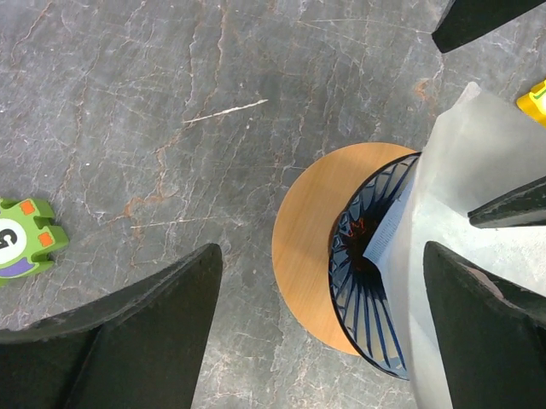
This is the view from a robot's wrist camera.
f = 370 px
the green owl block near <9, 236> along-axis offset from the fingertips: 6.0 centimetres.
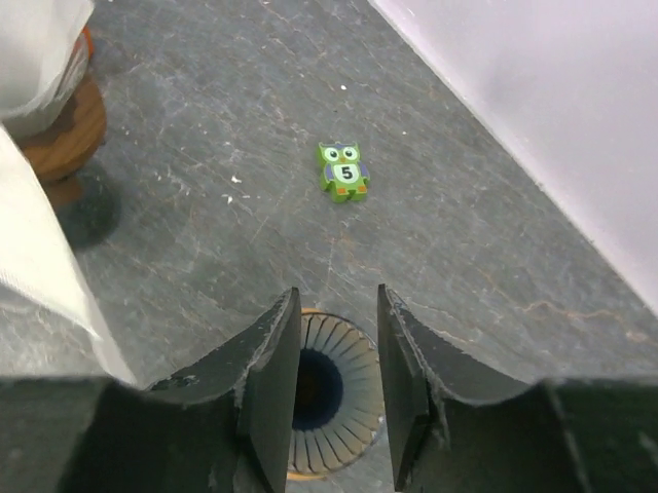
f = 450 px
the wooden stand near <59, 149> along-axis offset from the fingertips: 14.6 centimetres.
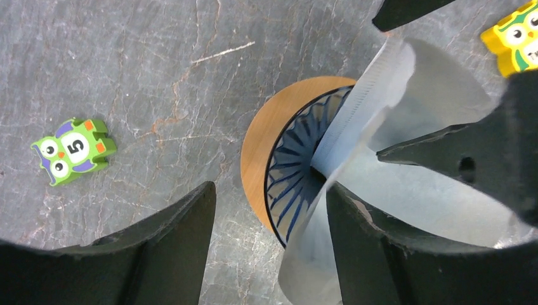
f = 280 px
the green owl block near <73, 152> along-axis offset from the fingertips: 9.4 centimetres.
